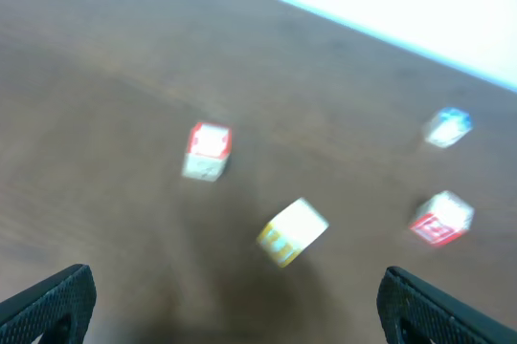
Prompt: If the arm must stay on the far side of the block located at 299,225 from the cube located at 443,219, which side of the block located at 299,225 should it be on, left or right?
Response: left

Prompt: Does nudging the block located at 299,225 toward the left edge of the picture mean closing in on the cube located at 443,219 sideways?
Response: no

